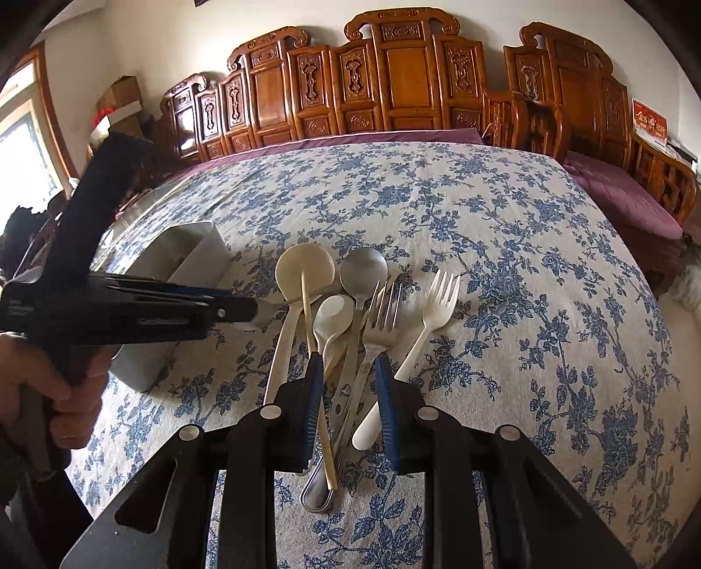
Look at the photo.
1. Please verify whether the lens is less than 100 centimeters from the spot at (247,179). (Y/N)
Y
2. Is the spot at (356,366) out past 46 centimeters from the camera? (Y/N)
N
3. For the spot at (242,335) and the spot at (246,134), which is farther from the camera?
the spot at (246,134)
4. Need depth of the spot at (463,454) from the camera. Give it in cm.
5.8 centimeters
